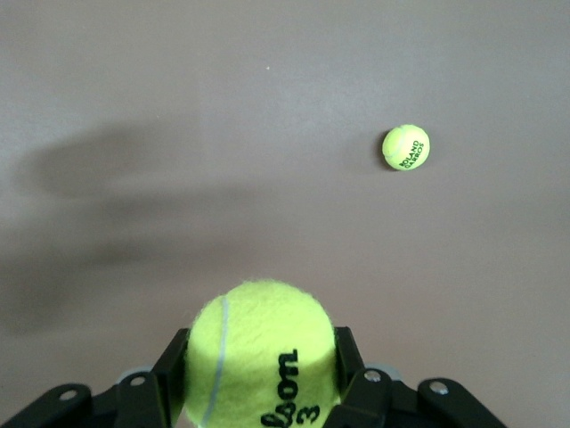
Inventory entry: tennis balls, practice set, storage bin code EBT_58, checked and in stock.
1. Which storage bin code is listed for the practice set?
EBT_58
2. closest to cam between the tennis ball at 260,352 and the point at 329,204?
the tennis ball at 260,352
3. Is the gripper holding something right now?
Yes, it is.
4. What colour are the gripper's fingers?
Black
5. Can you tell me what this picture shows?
A black gripper holds a tennis ball above a plain grey surface, with another tennis ball lying further away.
6. Is the point at 191,251 at less than 990 millimeters from the camera?
yep
